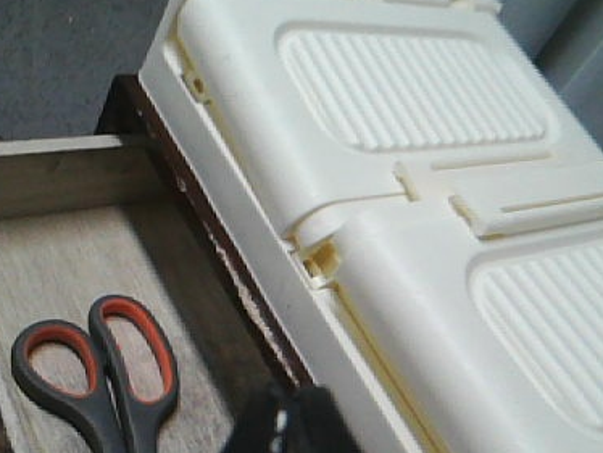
> i need the depth for the ribbed cream plastic box @ 465,247
In cm, please.
33 cm.
> If I'm looking through this camera, how far away is the surface at 586,282, in cm?
35 cm.
> I want the one farther from the camera, the surface at 363,381 or the surface at 258,76.
The surface at 258,76.
> The surface at 586,282 to the ribbed cream plastic box @ 465,247, how far, in cm?
6 cm.
> how far away is the surface at 63,440 from the camera in this shot
In cm, please.
36 cm.
> The surface at 152,97 or the surface at 569,270: which one is nearer the camera?
The surface at 569,270.
> Depth reading at the surface at 44,434, in cm?
36 cm.
> What's the as-the-crow-flies distance from the surface at 258,76 to the surface at 63,440, in cm?
19 cm.
